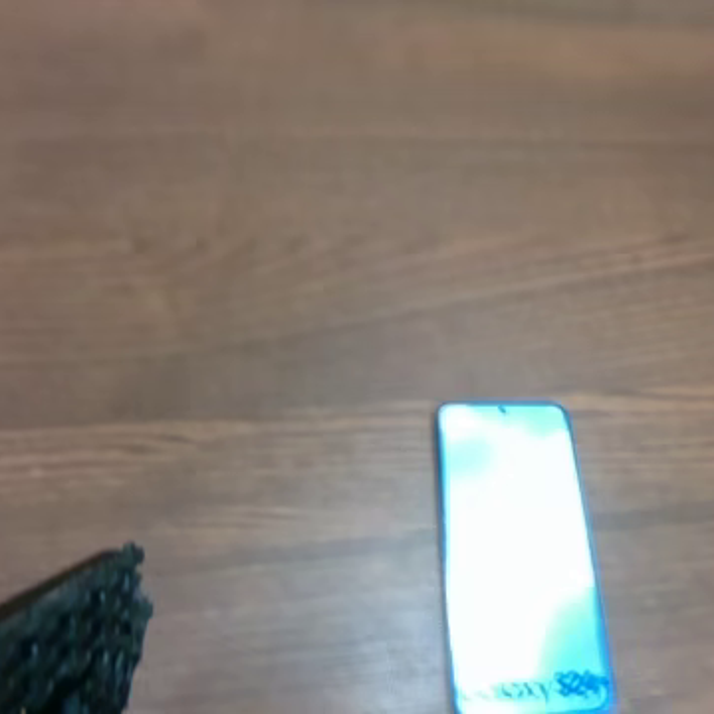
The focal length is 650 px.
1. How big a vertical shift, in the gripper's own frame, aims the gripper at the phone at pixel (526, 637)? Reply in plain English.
Looks like 0.183 metres down.
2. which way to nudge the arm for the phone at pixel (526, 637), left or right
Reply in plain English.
It's right for the phone at pixel (526, 637).
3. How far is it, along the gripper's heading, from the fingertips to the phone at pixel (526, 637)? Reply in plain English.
0.146 metres in the pointing direction.
